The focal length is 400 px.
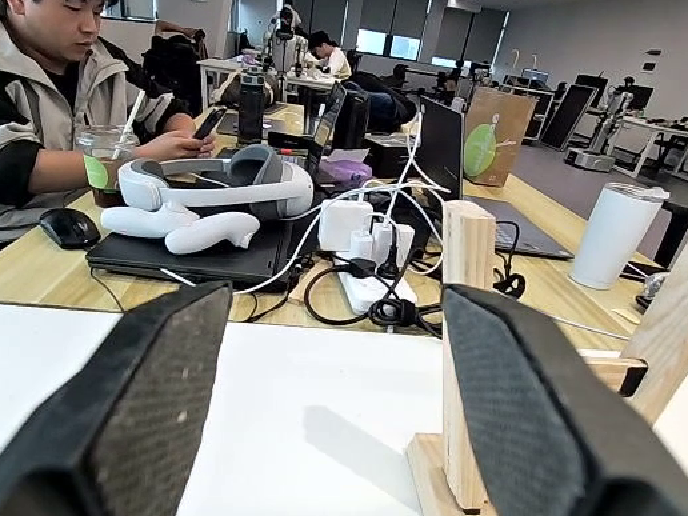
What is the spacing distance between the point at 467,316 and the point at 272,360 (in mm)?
370

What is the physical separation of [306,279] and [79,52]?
736 millimetres

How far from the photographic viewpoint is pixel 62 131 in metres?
0.867

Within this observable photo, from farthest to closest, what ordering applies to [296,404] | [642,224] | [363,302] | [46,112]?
1. [46,112]
2. [642,224]
3. [363,302]
4. [296,404]

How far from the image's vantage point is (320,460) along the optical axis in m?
0.328

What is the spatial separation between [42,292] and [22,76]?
1.814ft

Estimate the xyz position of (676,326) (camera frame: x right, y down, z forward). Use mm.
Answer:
(194, 40, 238)

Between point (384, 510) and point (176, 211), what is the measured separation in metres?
0.454

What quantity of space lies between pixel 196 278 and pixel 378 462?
0.332 metres

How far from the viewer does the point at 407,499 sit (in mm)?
308

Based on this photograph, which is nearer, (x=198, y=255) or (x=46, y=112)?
(x=198, y=255)

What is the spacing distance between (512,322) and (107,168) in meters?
0.755

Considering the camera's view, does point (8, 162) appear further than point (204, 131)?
No

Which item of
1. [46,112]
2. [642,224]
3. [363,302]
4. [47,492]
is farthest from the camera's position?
[46,112]

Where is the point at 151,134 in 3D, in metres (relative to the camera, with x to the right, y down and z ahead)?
(-0.542, -0.347, 1.158)

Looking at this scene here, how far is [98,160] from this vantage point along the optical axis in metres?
0.669

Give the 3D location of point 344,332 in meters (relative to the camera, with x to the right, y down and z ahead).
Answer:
(0.001, 0.092, 0.490)

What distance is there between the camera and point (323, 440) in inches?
13.58

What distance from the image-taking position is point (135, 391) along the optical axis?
0.059 m

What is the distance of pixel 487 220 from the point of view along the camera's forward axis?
218 mm

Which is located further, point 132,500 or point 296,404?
point 296,404

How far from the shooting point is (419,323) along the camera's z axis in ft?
1.691

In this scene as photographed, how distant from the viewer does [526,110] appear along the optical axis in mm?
1227
